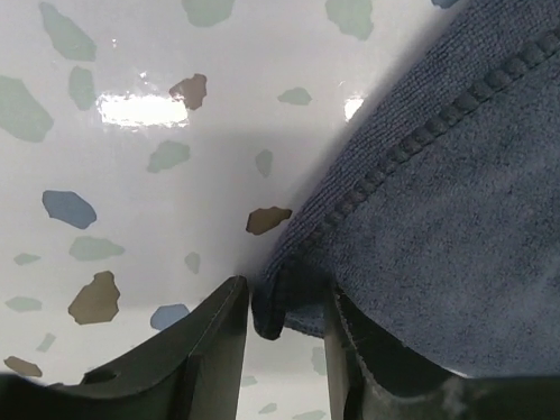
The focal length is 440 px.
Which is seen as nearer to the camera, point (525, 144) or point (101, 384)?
point (101, 384)

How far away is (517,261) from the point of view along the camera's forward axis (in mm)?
138

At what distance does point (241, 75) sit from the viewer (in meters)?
0.117

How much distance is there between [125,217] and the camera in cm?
13.8

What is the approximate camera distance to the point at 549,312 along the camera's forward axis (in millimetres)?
148

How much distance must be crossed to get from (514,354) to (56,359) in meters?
0.173

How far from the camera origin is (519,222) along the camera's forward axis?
0.132 meters

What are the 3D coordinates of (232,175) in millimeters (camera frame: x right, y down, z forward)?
(-14, -10, 131)

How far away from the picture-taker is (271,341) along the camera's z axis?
0.544 feet

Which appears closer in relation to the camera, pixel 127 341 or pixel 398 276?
pixel 398 276

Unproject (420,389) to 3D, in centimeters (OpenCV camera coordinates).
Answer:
(2.0, 2.6, 6.2)

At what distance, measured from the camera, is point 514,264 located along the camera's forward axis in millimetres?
138

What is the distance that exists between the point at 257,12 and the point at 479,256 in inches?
3.90

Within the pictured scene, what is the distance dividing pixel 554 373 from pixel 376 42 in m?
0.149

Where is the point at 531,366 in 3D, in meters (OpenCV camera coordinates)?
(0.099, 0.061, 0.163)

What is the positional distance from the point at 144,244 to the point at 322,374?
89 mm

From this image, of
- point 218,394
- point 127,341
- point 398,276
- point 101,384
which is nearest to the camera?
point 101,384

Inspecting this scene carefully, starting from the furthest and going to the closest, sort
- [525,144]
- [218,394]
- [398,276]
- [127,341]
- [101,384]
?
[127,341]
[398,276]
[525,144]
[218,394]
[101,384]

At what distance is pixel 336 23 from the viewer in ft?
0.363

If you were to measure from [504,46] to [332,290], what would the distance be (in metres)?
0.080

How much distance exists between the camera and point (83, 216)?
137mm

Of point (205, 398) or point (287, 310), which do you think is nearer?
point (205, 398)

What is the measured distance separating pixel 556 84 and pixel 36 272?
167 mm
